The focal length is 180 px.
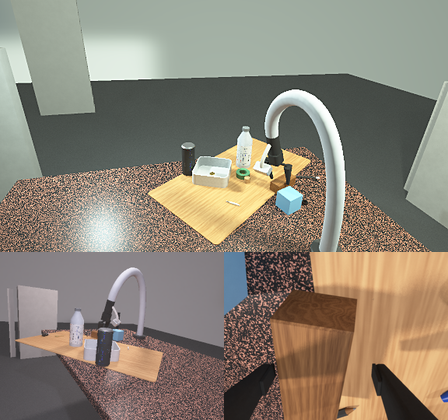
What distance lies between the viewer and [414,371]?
5.94 inches

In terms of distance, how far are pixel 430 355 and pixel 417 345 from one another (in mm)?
14

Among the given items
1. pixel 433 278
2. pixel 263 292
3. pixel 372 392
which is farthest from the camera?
pixel 372 392

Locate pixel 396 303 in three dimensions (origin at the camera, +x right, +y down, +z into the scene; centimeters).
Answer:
(3.9, -2.1, 11.7)

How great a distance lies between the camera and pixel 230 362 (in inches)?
7.09

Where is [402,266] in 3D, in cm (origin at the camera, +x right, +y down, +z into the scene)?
(3.8, -3.9, 10.4)

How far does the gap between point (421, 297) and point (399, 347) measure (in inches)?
1.64

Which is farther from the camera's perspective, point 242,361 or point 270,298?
point 242,361

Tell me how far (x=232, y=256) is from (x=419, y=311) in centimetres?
11.6

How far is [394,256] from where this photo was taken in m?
0.101

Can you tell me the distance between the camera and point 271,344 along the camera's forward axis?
15.8 centimetres

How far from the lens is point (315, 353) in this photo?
9.9cm

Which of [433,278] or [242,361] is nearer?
[433,278]

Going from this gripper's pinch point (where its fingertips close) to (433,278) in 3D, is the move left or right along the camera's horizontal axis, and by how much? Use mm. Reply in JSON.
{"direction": "right", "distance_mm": 64}

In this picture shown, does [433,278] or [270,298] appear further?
[270,298]

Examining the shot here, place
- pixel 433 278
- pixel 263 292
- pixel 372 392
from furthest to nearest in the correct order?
pixel 372 392
pixel 263 292
pixel 433 278

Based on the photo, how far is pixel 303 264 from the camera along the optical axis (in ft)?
0.371

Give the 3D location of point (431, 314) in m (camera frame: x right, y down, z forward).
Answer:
(0.062, -0.014, 0.119)

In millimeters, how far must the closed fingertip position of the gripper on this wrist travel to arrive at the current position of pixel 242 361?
99

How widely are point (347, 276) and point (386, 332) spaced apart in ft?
0.161

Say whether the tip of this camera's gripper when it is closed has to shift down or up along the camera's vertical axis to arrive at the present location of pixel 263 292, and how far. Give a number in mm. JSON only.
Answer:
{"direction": "up", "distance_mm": 53}

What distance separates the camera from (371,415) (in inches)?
7.79

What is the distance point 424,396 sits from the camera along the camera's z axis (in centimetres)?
16.8

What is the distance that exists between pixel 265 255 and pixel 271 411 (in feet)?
0.613

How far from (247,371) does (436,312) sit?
17.5cm

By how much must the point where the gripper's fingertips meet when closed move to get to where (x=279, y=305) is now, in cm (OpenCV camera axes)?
(-3.3, -4.4, 1.3)

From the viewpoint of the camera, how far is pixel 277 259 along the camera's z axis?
4.47 inches
